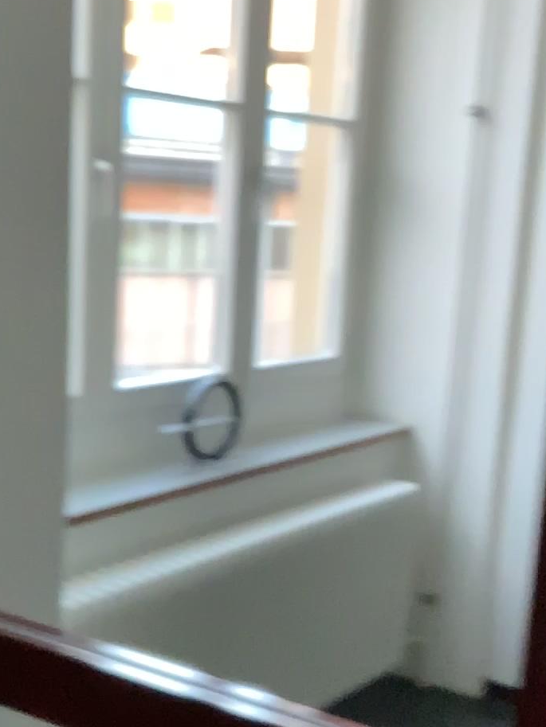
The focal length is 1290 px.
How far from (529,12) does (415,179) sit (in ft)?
2.00

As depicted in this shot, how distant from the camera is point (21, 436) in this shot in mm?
2203

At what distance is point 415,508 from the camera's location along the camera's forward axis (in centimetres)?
416

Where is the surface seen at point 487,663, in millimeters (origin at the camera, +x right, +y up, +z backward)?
(675, -944, -3976)

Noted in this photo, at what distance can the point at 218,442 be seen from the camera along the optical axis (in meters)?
3.67

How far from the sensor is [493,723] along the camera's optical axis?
3780mm

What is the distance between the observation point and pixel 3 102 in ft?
6.84

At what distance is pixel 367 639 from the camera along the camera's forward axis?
12.4 feet

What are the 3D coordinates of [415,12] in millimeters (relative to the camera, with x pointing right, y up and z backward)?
(445, 1086, -4074)

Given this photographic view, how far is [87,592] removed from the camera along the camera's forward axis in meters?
2.79

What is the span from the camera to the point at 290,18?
13.9ft

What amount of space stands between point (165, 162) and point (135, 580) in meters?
2.07

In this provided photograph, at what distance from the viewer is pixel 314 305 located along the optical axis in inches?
162

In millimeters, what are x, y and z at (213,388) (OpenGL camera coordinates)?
(-169, -73, -3640)
